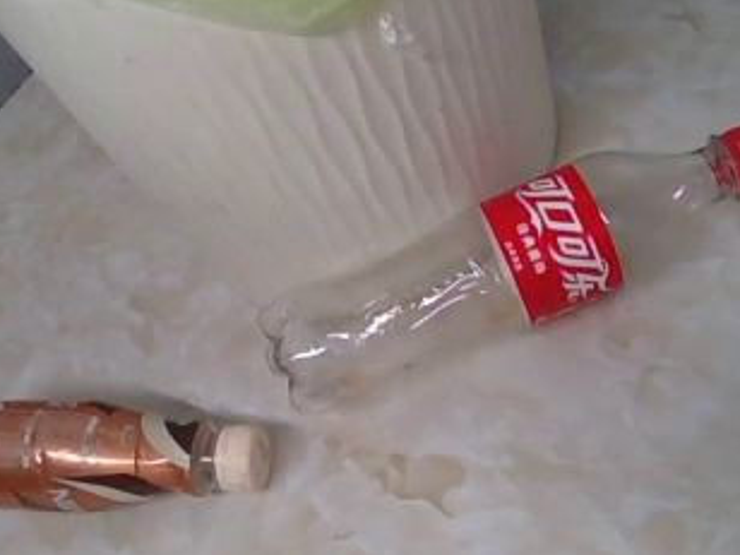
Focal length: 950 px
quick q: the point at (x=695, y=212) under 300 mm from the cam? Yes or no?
No
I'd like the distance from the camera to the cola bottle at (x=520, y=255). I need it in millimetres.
About 419 mm.
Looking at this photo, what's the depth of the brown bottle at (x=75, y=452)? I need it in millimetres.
Maybe 441 mm.
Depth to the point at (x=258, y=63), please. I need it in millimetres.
Roughly 354 mm from the viewpoint.
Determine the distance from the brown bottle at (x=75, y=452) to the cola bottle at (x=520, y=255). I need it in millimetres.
Estimated: 227 mm.
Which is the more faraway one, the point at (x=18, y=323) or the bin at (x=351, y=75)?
It would be the point at (x=18, y=323).
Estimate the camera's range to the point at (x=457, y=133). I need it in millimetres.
422 mm from the camera.
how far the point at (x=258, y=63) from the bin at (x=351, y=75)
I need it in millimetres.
Close to 38 mm.
